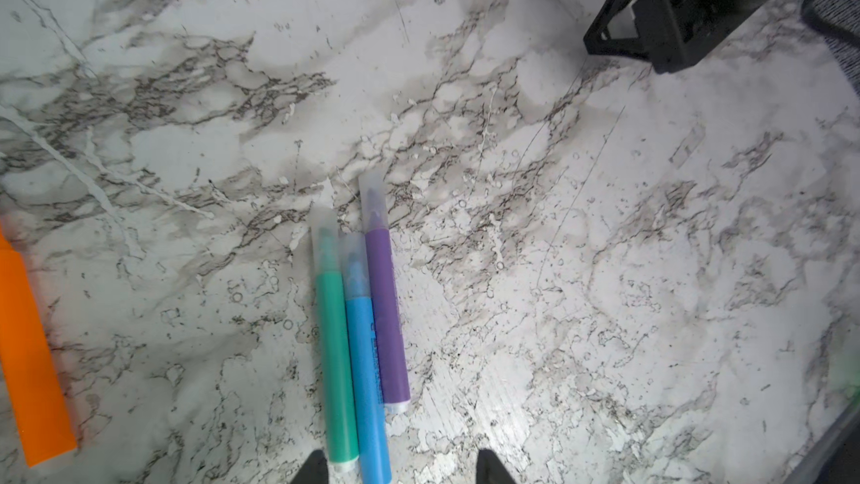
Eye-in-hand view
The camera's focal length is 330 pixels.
Work out whether, in its camera frame, the gripper shifts up or down to point straight at the green pen at (323, 221).
Answer: Up
How far is the orange pen at (41, 416) laterally from where the fingertips are (cm)?
Answer: Left: 15.7 centimetres
Is 20 centimetres more than the distance from the fingertips to the purple felt-tip pen at (395, 390)?
Answer: Yes
Quick check: fingertips to the green pen at (323, 221), along the approach axis, how far (cm)?
Answer: 13.0 centimetres
Is the green pen at (323, 221) leftward or rightward of the gripper?
Answer: Left
Forward distance along the approach axis, fingertips to the orange pen at (41, 416) (cm)?
Answer: 4.1 centimetres
